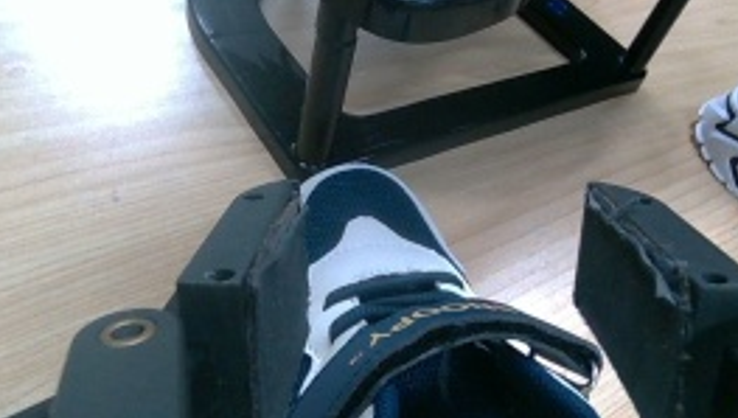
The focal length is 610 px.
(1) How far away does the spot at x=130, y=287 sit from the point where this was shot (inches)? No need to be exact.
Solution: It's roughly 9 in from the lens.
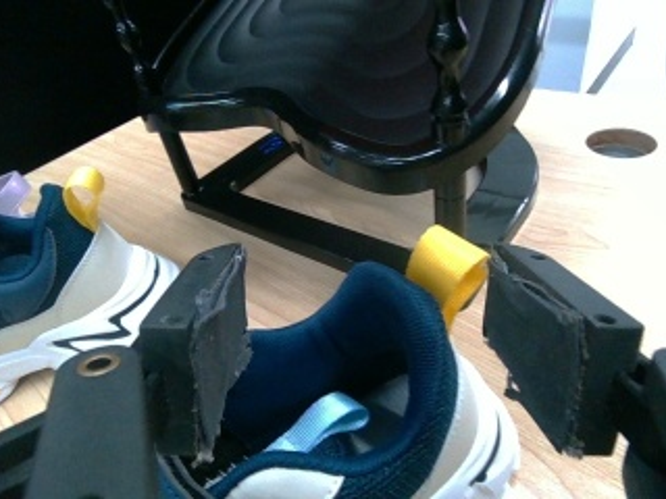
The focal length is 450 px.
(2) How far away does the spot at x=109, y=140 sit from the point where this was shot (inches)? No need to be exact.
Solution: It's roughly 22 in from the lens.
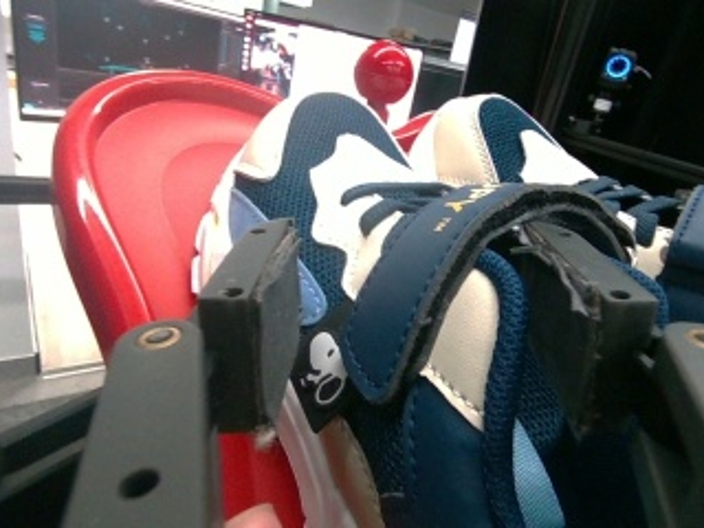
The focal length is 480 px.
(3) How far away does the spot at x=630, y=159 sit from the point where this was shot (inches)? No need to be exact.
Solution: It's roughly 47 in from the lens.
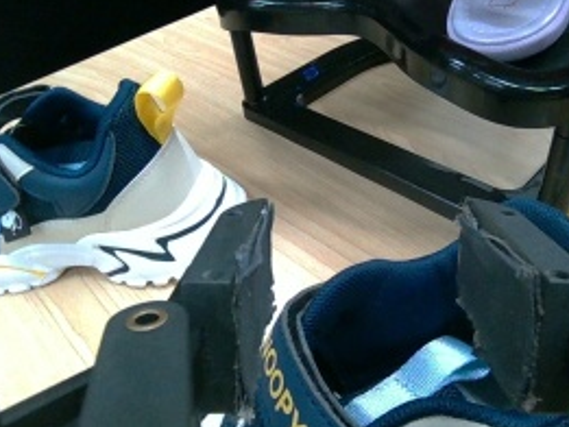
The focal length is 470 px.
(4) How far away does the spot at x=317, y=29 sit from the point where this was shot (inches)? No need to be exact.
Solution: It's roughly 11 in from the lens.
